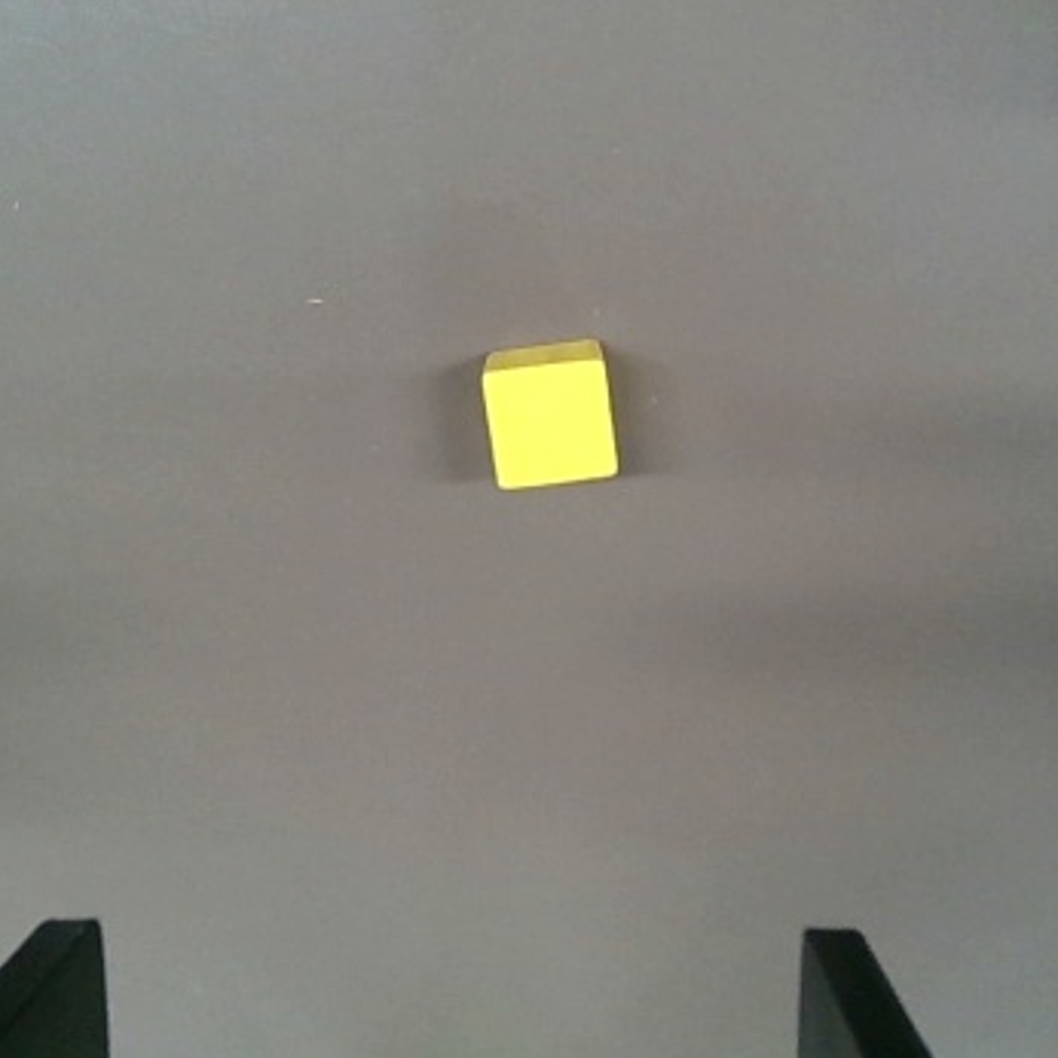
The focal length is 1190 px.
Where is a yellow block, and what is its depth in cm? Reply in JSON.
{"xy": [545, 392], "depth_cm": 47.2}
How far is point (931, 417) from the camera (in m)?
0.523
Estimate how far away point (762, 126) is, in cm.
48.5
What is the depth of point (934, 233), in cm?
49.9
